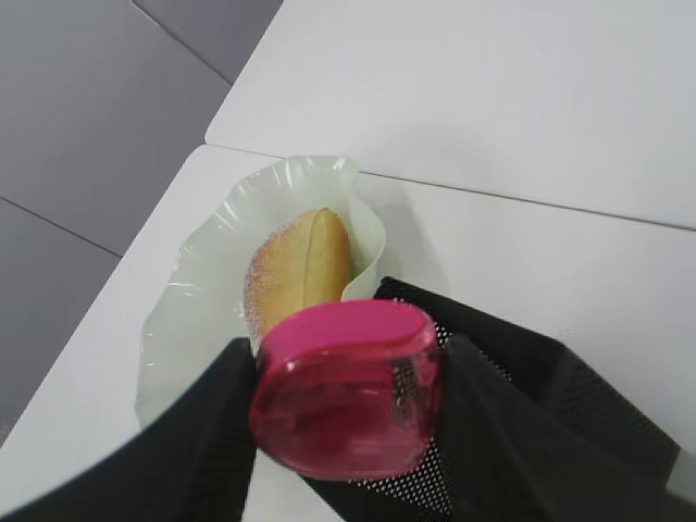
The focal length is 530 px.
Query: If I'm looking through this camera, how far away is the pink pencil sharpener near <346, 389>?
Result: Close to 10 cm.
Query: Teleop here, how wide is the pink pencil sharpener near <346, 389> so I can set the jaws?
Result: About 4 cm.
